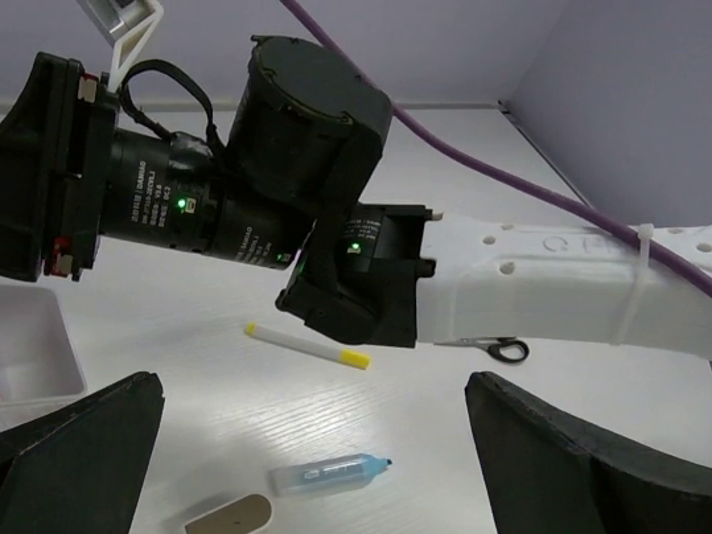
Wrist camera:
### If you're looking at the white arm segment at column 547, row 283 in the image and want to look at the yellow cap at column 350, row 357 next, which way do you shift your gaze, left or right?
Left.

### Put a dot at the midpoint of the white arm segment at column 547, row 283 and the yellow cap at column 350, row 357: is the white arm segment at column 547, row 283 to the dot's left or right?
Right.

### With equal real widths, which would appear narrower in the image: the yellow cap at column 350, row 357 or the white arm segment at column 547, row 283?
The yellow cap.

